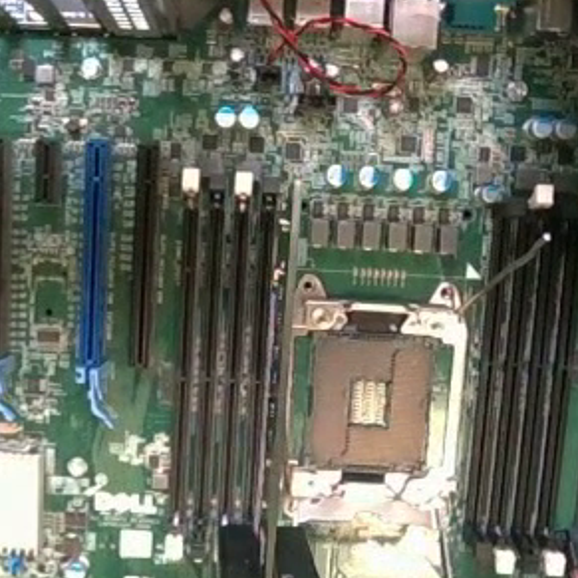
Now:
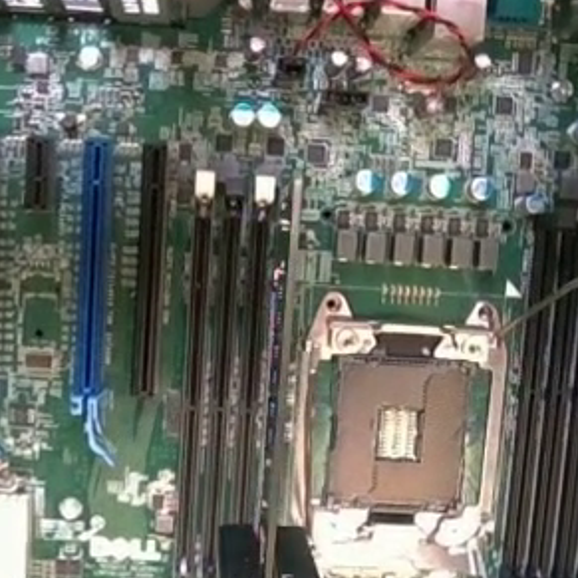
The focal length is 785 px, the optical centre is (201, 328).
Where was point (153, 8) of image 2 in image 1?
[143, 25]
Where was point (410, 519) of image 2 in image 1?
[379, 478]
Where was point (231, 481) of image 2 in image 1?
[218, 444]
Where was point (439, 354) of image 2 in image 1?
[405, 330]
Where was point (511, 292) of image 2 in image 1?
[471, 275]
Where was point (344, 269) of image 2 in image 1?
[318, 254]
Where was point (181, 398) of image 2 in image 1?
[174, 369]
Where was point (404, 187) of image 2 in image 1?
[370, 180]
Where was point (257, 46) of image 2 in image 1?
[236, 56]
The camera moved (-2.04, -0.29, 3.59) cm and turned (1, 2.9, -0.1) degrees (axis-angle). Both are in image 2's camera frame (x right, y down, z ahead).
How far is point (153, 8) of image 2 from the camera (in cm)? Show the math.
Same point in image 1: (143, 25)
Lens distortion: small
Without the rotation = (143, 25) rotated by (-1, -2.9, 0.1) degrees = (104, 39)
Shift in x = 104 - 153 = -49 px
Pixels from centre = 104 - 201 = -97 px
Depth = (focal length × move right - pixels from centre × move ahead) / shift = (785 × (-2.04) - (-97) × 3.59) / (-49) = (-1601.4 - (-348.23)) / (-49) = -1253.17 / (-49) = 25.6 cm
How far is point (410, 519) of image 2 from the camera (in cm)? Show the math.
Same point in image 1: (379, 478)
Lens distortion: small
Without the rotation = (379, 478) rotated by (-1, -2.9, 0.1) degrees = (338, 491)
Shift in x = 338 - 410 = -72 px
Pixels from centre = 338 - 201 = 137 px
Depth = (focal length × move right - pixels from centre × move ahead) / shift = (785 × (-2.04) - 137 × 3.59) / (-72) = (-1601.4 - 491.83) / (-72) = -2093.23 / (-72) = 29.1 cm
